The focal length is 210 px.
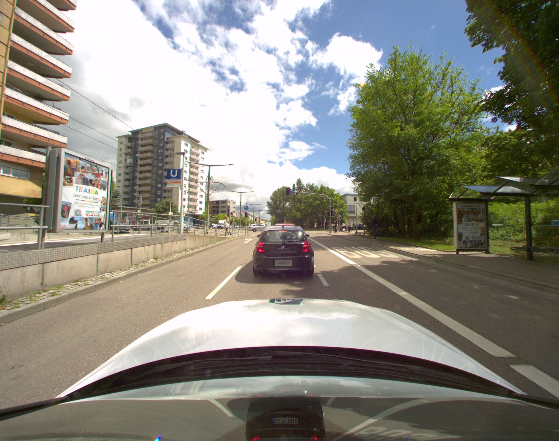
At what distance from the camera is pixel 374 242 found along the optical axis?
45.4 ft

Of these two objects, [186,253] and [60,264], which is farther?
[186,253]

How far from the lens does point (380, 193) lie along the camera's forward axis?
52.6 ft

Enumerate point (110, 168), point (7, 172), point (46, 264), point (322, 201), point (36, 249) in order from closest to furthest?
point (46, 264), point (36, 249), point (110, 168), point (7, 172), point (322, 201)

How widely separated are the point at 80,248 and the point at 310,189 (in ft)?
221

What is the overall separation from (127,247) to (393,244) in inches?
511

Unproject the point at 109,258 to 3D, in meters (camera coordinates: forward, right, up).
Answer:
(5.81, -4.84, -1.09)

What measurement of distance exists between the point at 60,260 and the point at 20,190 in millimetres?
27627

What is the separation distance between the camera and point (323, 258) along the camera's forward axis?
8.71m

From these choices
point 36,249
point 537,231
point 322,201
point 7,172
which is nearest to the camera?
point 36,249

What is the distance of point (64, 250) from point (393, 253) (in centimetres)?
1150

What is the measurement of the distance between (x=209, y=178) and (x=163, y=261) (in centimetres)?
2338

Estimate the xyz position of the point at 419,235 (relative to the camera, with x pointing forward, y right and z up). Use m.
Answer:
(18.47, 12.05, -1.45)

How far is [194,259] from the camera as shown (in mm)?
8765

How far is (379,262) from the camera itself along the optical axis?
7740mm

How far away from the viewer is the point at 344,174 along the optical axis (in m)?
16.6

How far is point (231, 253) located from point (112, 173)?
5578 mm

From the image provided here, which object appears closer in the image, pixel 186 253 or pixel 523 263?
pixel 523 263

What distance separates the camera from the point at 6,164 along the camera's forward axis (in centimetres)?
2020

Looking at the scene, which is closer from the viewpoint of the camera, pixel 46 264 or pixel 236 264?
pixel 46 264

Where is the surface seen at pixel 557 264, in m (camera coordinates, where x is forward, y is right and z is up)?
(6.61, 8.65, -1.40)

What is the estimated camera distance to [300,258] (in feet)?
17.9

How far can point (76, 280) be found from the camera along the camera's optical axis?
16.0 ft
